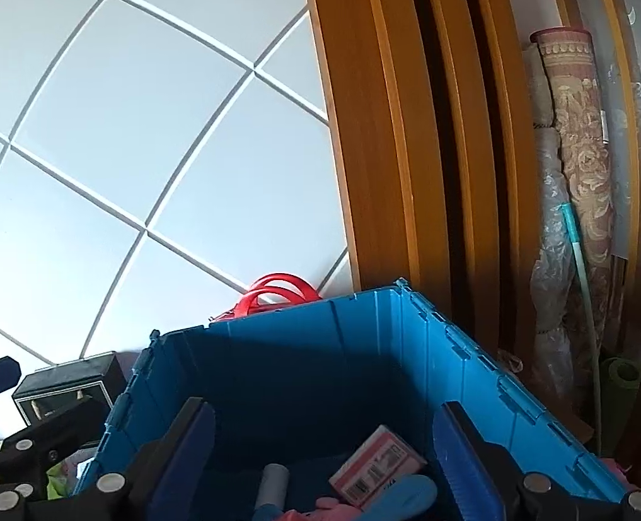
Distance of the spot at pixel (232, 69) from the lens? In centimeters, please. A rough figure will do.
77 centimeters.

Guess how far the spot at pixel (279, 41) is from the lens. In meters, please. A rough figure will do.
0.78 meters.

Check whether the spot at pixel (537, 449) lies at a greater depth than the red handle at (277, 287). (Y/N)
N.

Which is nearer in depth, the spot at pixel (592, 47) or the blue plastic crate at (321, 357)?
The blue plastic crate at (321, 357).

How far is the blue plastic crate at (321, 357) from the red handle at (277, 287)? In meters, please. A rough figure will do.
0.19 meters.

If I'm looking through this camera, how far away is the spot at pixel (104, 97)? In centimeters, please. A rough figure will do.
71 centimeters.

